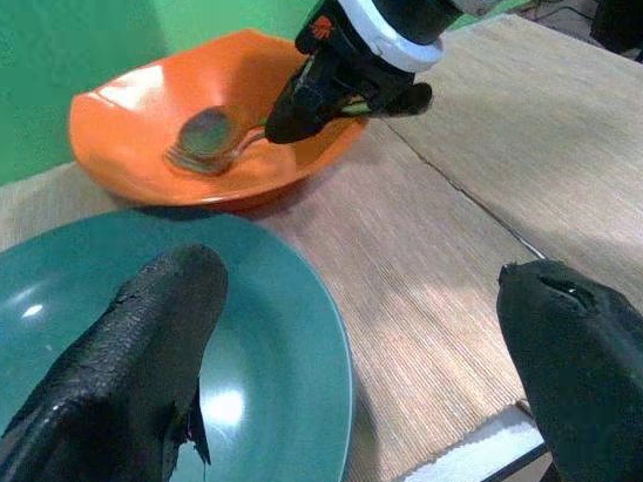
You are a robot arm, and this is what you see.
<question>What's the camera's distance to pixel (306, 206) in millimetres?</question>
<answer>305 mm</answer>
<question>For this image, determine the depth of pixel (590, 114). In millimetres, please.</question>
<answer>340 mm</answer>
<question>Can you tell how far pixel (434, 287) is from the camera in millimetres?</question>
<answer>249 mm</answer>
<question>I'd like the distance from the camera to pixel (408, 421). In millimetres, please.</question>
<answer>204 mm</answer>
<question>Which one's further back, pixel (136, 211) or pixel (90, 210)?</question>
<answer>pixel (90, 210)</answer>
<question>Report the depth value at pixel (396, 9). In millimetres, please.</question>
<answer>196 mm</answer>
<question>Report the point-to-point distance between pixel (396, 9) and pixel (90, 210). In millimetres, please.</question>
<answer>247 mm</answer>
